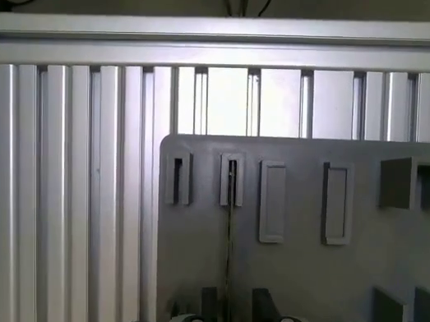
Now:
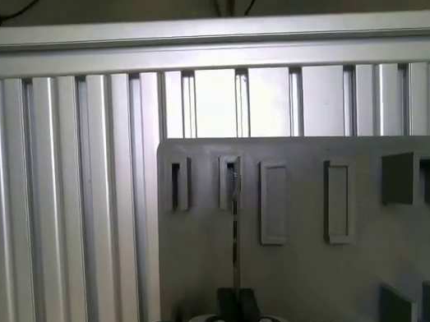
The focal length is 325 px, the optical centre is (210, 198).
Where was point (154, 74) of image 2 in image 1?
[169, 69]
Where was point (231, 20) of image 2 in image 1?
[245, 20]
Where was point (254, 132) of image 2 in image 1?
[263, 132]
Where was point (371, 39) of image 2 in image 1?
[382, 46]
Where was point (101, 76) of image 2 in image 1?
[116, 68]
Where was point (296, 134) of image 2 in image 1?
[304, 135]
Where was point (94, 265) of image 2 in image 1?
[99, 253]
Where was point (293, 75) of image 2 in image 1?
[305, 78]
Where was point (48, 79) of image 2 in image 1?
[63, 67]
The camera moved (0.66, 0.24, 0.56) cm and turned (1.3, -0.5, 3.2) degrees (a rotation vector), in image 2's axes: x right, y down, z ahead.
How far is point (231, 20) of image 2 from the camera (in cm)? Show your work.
In image 1: (245, 20)
Lens distortion: small
Without the rotation = (245, 20) rotated by (-1.3, 0.5, -3.2) degrees = (238, 28)
Shift in y = 28 - 20 = 8 px, too small to triangulate
Depth ≈ 23.5 cm
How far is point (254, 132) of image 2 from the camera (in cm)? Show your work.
In image 1: (263, 132)
Lens distortion: small
Without the rotation = (263, 132) rotated by (-1.3, 0.5, -3.2) degrees = (262, 137)
Shift in x = 262 - 254 = 8 px, too small to triangulate
Depth ≈ 23.8 cm
